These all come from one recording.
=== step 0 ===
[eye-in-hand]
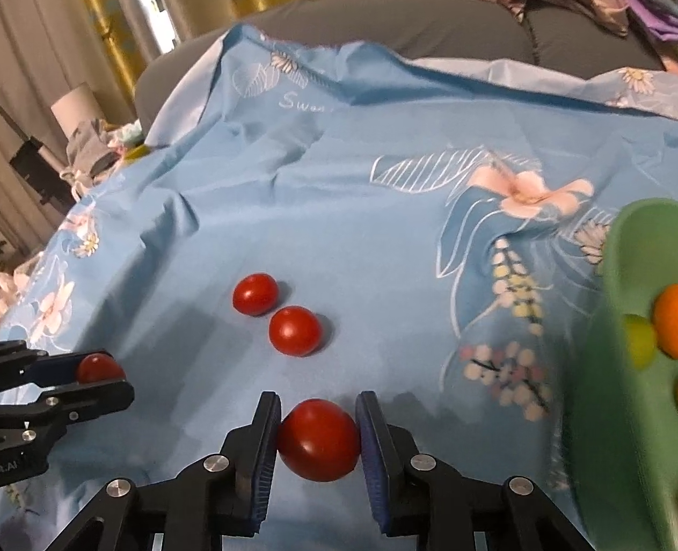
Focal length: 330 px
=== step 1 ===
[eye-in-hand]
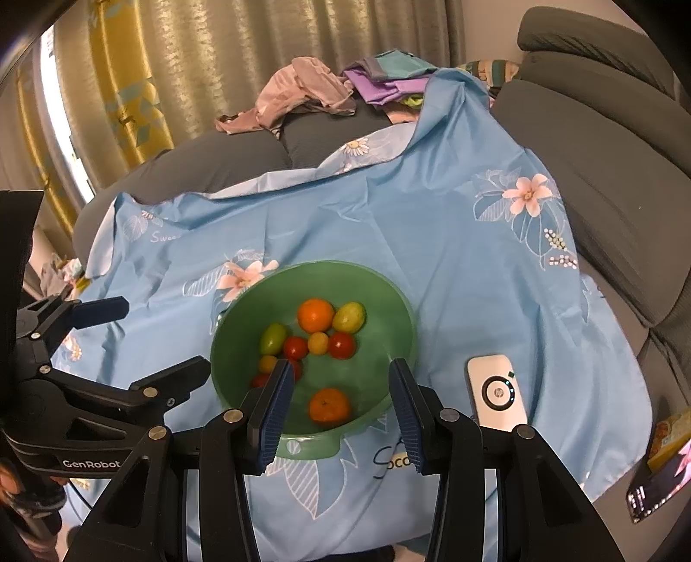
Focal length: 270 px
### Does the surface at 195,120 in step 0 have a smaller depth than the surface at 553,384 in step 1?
No.

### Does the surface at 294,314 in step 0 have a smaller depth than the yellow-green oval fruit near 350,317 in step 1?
Yes.

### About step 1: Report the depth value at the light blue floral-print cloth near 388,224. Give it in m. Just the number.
0.476

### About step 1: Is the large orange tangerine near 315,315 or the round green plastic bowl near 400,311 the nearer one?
round green plastic bowl

